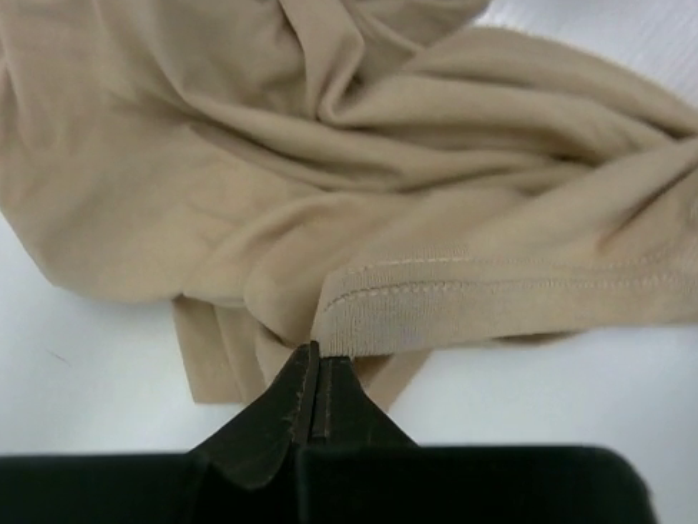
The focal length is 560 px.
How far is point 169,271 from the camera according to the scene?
0.24 meters

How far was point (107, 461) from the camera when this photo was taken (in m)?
0.03

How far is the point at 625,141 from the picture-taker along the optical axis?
0.24m

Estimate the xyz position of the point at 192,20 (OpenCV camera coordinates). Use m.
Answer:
(-0.060, -0.093, 0.219)

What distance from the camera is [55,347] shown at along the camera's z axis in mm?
306

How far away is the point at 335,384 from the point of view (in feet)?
0.36

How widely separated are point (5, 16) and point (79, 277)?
118 mm

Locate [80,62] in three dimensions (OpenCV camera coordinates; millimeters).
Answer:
(-123, -91, 260)

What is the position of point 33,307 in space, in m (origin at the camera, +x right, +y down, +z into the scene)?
(-0.173, 0.025, 0.304)

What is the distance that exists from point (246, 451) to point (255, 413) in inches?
0.70

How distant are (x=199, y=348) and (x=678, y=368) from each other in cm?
24.6

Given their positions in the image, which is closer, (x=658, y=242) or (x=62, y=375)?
(x=658, y=242)

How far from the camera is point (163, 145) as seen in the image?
25.3 cm

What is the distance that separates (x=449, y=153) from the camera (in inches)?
9.48

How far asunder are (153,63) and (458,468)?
0.24 m

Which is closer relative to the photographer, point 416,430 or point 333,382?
point 333,382

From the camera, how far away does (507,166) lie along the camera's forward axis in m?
0.24

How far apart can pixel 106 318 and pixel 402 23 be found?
21.2cm

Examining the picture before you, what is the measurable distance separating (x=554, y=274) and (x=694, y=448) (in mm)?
151

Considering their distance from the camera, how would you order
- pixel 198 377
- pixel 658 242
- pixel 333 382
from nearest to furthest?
pixel 333 382, pixel 658 242, pixel 198 377

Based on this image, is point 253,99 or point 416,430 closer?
point 253,99

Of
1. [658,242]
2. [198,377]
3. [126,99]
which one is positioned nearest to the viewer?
[658,242]

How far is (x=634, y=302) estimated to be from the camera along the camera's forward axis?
0.731 ft
